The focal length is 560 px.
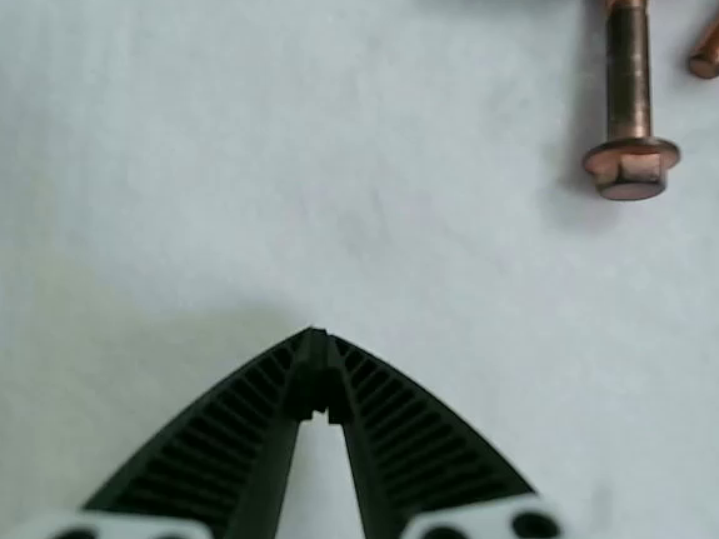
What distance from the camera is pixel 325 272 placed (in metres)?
0.143

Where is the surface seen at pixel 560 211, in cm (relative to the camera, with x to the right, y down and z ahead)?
(5.1, -1.5, 14.4)

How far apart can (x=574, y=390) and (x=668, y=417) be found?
2.2 cm

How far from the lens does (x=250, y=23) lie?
155 millimetres

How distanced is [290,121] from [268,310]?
51mm

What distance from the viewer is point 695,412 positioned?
13.6 centimetres

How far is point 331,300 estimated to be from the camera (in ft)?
0.467

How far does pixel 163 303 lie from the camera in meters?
0.146

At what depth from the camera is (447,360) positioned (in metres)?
0.140

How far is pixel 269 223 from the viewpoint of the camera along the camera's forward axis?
14.7 centimetres

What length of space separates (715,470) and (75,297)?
0.536 feet

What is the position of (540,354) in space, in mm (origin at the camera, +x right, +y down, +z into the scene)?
(45, 21, 139)

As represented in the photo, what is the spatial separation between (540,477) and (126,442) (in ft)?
0.333

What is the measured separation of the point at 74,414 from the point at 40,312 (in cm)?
2.8

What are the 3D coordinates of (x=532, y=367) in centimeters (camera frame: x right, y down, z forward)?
(4.2, 2.4, 13.9)

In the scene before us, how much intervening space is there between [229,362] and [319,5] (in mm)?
98

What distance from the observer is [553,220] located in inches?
5.62

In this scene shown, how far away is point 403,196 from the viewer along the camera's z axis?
147 millimetres
